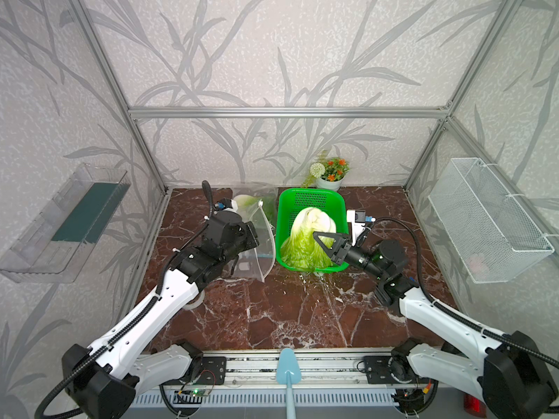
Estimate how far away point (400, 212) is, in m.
1.14
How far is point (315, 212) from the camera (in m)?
0.70
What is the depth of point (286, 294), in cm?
90.0
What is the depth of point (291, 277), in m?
0.94
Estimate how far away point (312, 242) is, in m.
0.70
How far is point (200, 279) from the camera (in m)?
0.50
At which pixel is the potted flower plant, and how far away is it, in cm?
(329, 175), 110.2 cm
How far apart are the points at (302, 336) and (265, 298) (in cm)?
17.2
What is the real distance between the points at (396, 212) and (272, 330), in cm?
73.2
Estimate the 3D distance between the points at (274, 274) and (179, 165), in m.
0.66
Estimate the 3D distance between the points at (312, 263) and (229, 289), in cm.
37.0
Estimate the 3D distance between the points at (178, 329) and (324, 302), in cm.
49.2
